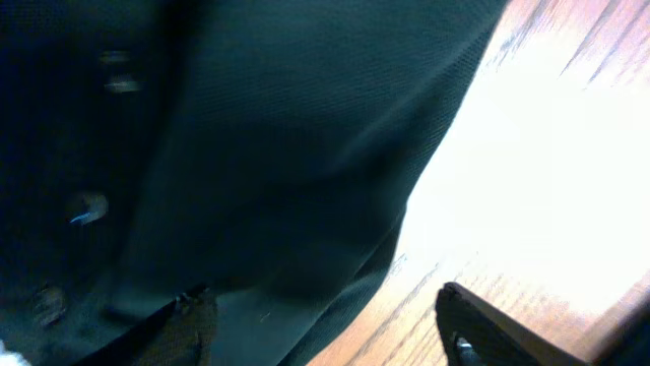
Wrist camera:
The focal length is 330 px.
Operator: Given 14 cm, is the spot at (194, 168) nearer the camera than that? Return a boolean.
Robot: True
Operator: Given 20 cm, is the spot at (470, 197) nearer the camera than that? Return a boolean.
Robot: True
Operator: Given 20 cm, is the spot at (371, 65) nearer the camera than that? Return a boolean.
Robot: True
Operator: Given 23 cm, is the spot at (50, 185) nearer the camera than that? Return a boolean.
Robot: True
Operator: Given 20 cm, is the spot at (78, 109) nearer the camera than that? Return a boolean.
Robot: True
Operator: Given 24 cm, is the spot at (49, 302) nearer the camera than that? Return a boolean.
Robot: True
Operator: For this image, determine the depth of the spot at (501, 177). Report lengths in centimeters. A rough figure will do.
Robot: 13 cm.
